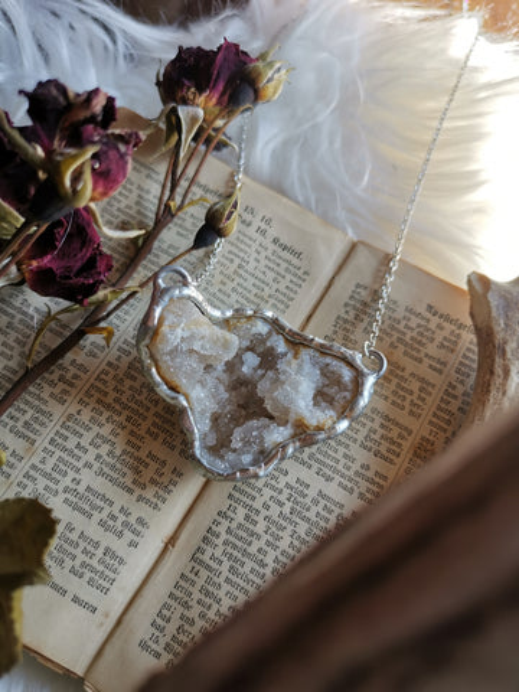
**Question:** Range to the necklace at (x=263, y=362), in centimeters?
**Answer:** 26.6 cm

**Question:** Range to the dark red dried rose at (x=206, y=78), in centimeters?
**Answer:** 26.4 cm

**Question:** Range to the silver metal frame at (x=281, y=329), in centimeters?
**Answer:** 26.6 cm

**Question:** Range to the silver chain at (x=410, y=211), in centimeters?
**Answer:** 29.5 cm

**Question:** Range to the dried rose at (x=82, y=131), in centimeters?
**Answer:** 21.2 cm

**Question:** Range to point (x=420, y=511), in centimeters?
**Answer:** 15.2 cm

